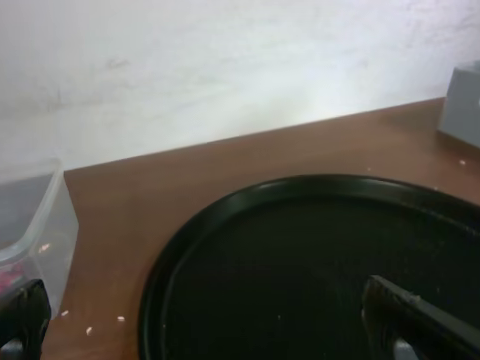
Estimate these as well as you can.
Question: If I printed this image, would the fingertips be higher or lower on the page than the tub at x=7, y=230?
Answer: The fingertips are lower in the image.

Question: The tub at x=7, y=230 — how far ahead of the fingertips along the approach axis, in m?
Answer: Roughly 0.288 m ahead of the tips.

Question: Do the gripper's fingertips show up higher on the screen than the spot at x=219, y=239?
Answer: No.

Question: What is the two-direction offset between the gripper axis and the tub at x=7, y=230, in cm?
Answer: Go 27.0 cm to the left and 17.8 cm down.

